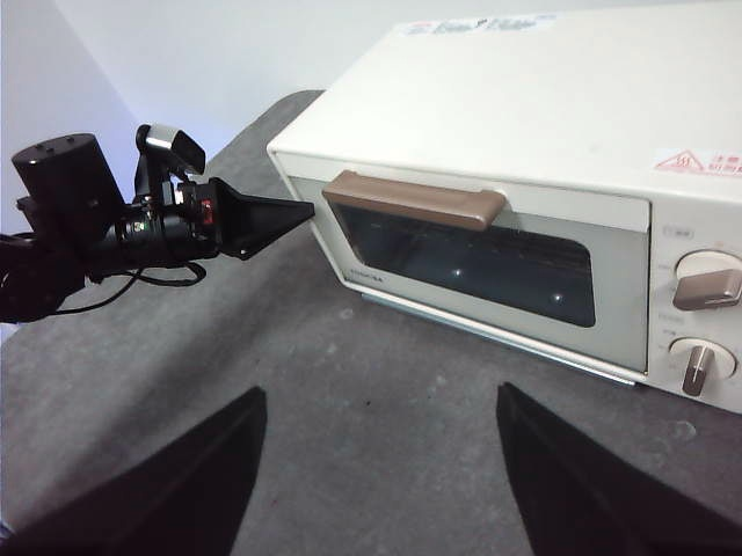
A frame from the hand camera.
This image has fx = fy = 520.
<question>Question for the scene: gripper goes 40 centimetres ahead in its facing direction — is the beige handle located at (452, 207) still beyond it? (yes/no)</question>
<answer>no</answer>
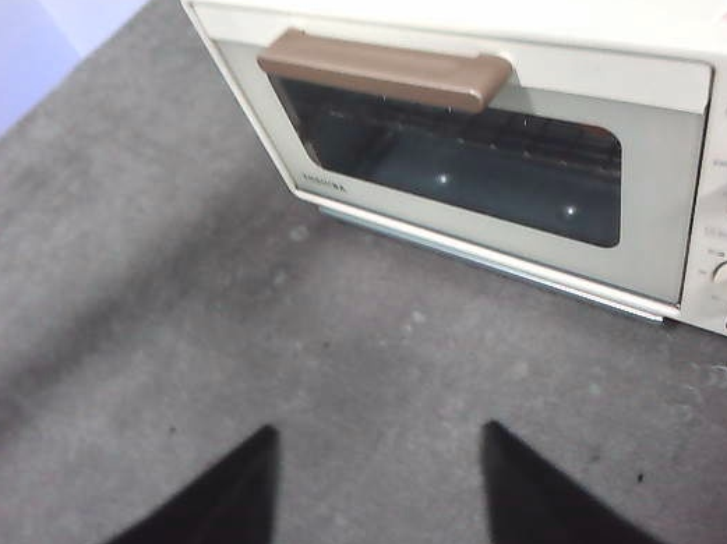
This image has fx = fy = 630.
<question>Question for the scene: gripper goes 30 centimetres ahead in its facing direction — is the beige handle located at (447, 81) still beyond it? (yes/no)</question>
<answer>no</answer>
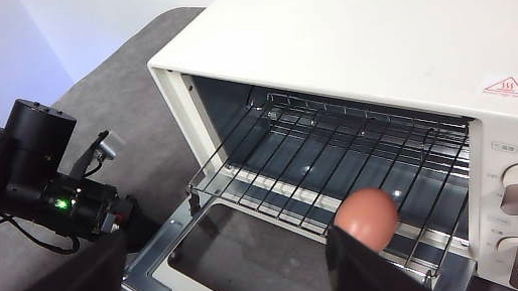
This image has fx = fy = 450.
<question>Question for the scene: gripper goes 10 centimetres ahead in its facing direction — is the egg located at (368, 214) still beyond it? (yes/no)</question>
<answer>yes</answer>
